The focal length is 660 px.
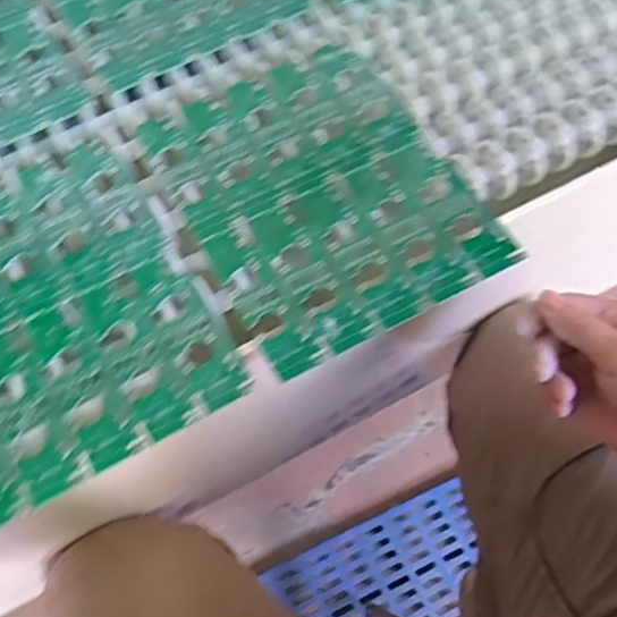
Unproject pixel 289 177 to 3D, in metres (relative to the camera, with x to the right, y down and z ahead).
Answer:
(-0.013, -0.085, 0.438)

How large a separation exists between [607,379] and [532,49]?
25.7 centimetres

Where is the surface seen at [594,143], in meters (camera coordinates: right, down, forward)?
(0.198, -0.114, 0.482)

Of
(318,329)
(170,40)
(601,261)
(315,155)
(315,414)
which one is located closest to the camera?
(318,329)

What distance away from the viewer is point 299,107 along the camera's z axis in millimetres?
463

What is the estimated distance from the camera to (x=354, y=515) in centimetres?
126.7

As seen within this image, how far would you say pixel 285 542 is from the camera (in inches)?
48.74

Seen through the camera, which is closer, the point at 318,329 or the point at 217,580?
the point at 318,329

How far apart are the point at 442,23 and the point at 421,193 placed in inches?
6.79

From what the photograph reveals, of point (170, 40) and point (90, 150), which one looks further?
point (170, 40)

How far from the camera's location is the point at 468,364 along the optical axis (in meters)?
0.623

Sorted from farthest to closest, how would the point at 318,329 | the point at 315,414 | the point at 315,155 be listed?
1. the point at 315,414
2. the point at 315,155
3. the point at 318,329

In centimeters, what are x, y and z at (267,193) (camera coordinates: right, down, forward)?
(-2.7, -7.3, 42.9)

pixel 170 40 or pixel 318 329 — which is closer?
pixel 318 329

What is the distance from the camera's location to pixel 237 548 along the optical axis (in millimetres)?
1224

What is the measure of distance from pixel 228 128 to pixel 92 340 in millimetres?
173

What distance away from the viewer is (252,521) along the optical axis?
1238 mm

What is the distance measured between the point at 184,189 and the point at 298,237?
8.5 cm

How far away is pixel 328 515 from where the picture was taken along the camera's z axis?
1.257 metres

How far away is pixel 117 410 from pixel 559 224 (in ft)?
2.631

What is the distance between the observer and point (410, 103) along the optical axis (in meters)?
0.480

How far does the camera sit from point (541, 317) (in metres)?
0.404

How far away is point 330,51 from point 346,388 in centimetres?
29.6
